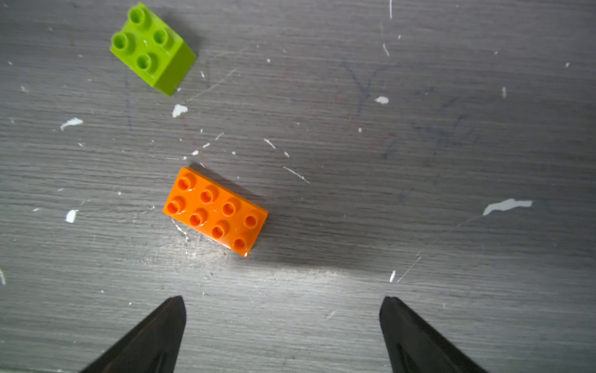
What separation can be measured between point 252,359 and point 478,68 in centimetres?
24.0

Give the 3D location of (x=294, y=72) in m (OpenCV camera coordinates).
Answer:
(0.003, -0.069, 0.134)

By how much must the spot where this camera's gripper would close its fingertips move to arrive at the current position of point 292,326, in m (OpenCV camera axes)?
(0.001, 0.043, 0.056)

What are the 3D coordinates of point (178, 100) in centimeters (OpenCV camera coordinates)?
(-7.4, -5.3, 13.8)

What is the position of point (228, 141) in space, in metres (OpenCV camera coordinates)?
(-0.041, -0.028, 0.140)

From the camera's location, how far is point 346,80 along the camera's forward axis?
13.4 cm

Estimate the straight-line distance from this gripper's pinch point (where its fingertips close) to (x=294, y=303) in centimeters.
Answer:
6.0

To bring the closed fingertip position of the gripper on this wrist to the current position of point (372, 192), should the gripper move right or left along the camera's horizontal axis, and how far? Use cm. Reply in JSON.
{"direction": "right", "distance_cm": 5.6}

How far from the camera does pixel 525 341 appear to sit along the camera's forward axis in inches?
5.84

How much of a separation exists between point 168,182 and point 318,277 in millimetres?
121

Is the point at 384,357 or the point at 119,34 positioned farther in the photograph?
the point at 384,357

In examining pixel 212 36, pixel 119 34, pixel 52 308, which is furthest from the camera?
pixel 52 308

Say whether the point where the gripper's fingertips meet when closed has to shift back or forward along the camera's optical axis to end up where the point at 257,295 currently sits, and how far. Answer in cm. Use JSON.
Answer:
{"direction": "forward", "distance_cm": 5.4}

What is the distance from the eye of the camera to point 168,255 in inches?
5.84

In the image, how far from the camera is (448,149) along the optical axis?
137 mm

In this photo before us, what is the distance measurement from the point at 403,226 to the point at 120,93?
0.680 ft

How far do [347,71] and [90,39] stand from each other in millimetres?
168

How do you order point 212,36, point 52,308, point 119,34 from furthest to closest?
point 52,308 → point 212,36 → point 119,34

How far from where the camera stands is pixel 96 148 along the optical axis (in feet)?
0.47

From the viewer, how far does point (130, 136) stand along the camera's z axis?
14.1cm

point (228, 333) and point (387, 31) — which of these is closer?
point (387, 31)

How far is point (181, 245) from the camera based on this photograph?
0.484 feet

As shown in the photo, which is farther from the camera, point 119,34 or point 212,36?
point 212,36

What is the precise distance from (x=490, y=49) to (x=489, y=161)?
0.07m

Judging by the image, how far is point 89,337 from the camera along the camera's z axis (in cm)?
15.5

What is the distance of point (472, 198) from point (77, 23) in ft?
0.92

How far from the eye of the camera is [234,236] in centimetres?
13.3
